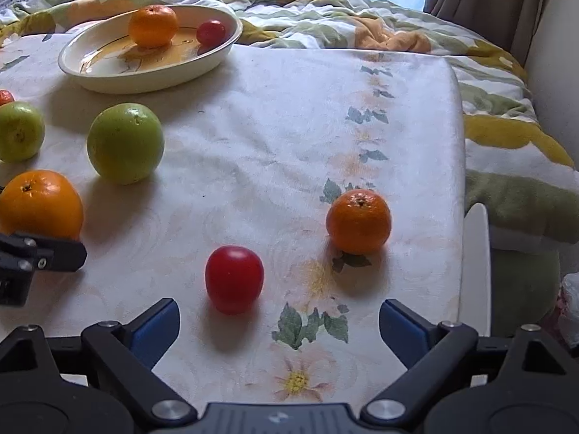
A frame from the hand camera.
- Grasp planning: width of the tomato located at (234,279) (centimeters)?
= 2.9
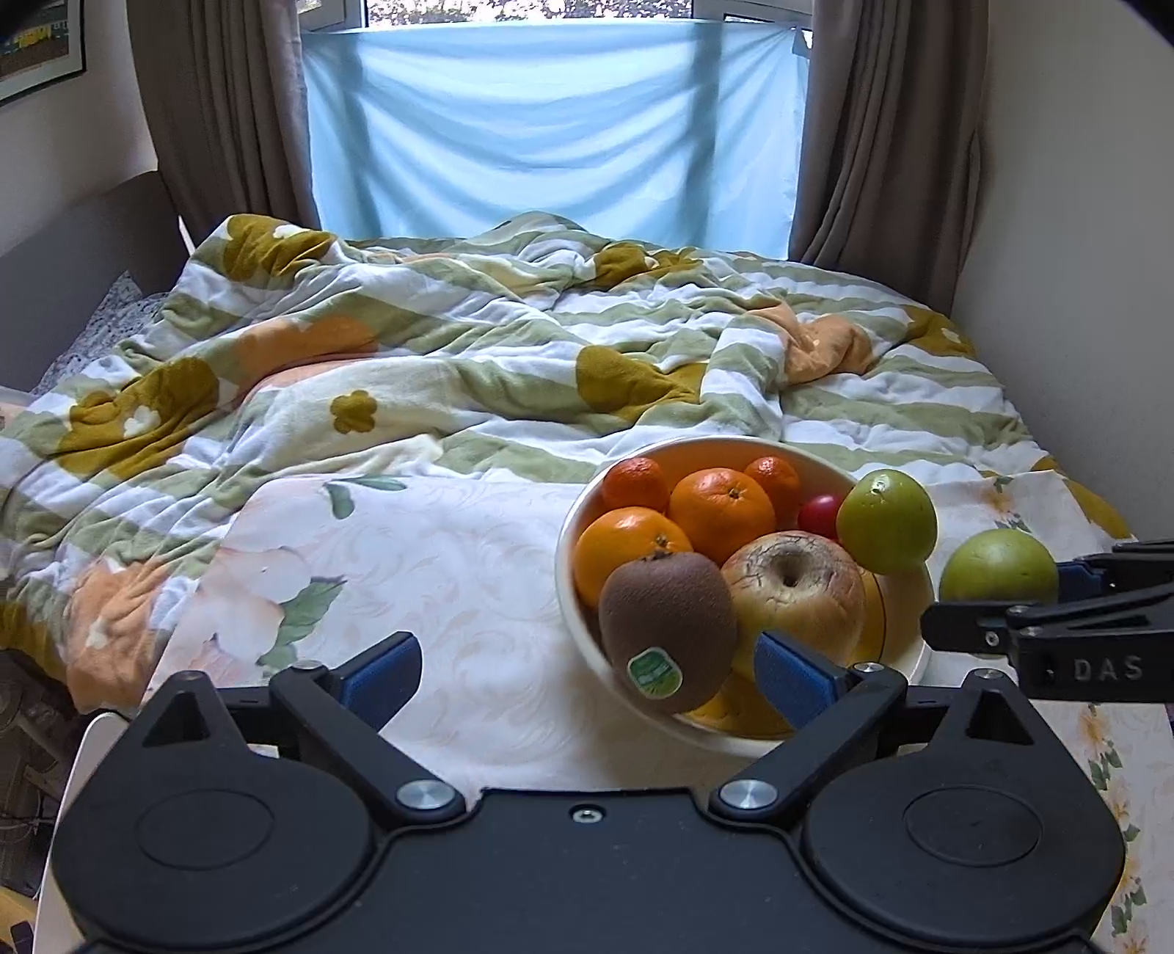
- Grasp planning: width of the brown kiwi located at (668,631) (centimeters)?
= 5.2
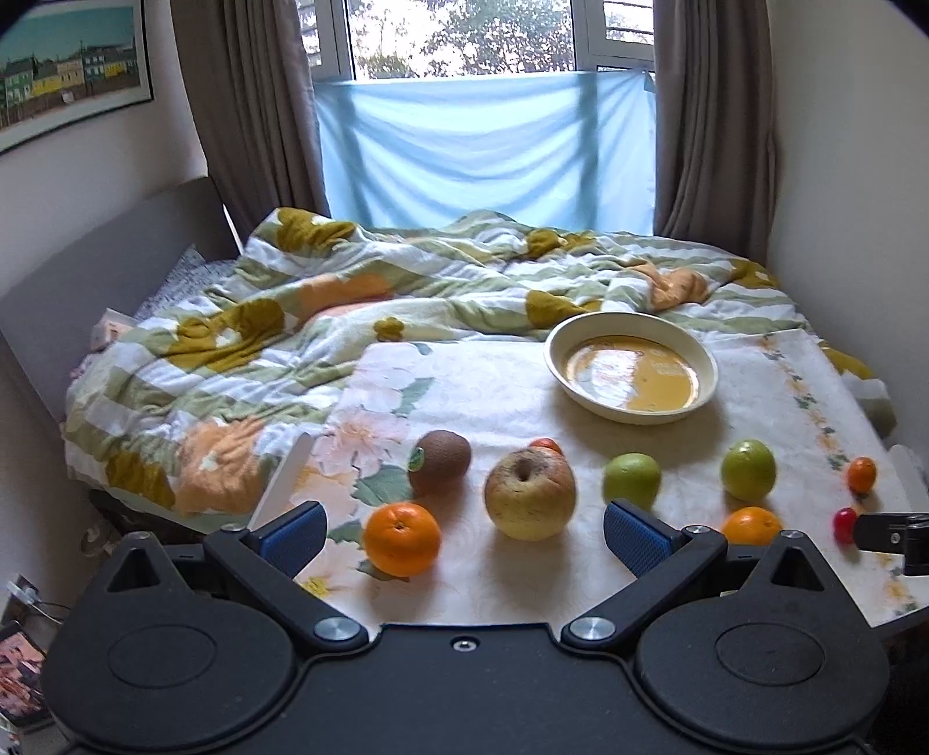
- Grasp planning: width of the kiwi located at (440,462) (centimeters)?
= 5.4
